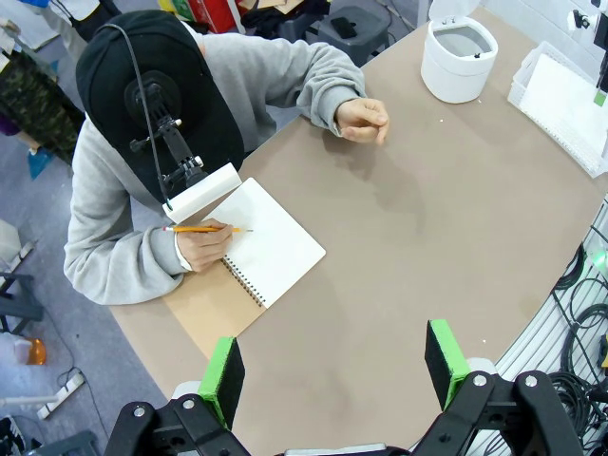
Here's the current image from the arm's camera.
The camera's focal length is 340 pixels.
More than 40 inches between the camera and the spot at (308, 374)?
A) No
B) Yes
A
Tell me the distance between the camera and the spot at (423, 116).
A) 52.3 inches
B) 25.2 inches
B
Camera-to-spot at (94, 305) range?
A) 60.4 inches
B) 101.6 inches
A
